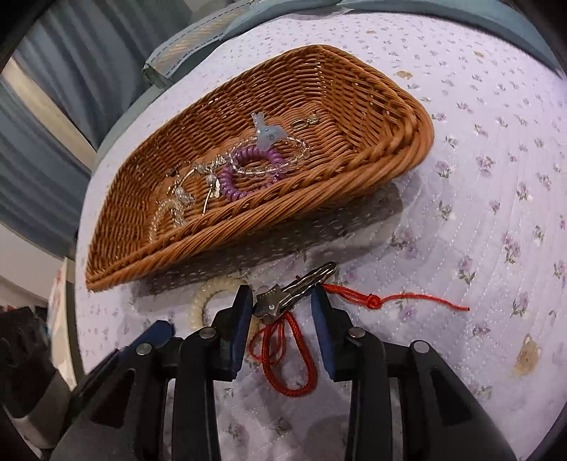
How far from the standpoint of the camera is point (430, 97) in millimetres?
141

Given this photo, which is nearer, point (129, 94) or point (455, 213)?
point (455, 213)

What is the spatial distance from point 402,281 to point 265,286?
0.273 feet

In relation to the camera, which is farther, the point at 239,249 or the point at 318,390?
the point at 239,249

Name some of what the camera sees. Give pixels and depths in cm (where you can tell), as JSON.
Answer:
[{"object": "pale blue clip", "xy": [268, 132], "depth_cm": 14.9}, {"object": "purple coil hair tie", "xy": [230, 184]}, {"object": "red cord", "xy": [283, 358]}, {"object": "small tan charm", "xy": [528, 354]}, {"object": "brown wicker basket", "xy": [319, 192], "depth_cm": 7.7}, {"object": "cream coil hair tie", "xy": [198, 301]}]

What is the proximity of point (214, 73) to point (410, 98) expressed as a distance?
1.954ft

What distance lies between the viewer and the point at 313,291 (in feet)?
0.38

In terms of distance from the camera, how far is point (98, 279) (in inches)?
5.05

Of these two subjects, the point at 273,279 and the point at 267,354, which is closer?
the point at 267,354

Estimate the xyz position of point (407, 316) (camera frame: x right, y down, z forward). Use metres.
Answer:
(0.064, 0.041, 0.092)

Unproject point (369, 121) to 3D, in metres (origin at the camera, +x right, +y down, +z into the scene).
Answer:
(0.055, -0.072, 0.116)

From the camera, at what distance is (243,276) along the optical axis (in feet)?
0.48

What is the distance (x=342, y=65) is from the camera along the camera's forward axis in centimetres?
12.0

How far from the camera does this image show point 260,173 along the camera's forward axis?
5.57 inches

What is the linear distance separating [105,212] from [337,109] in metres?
0.26

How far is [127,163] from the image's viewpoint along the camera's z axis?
22.0 cm

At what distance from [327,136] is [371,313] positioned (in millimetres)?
132

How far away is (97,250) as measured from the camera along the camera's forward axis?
162 millimetres
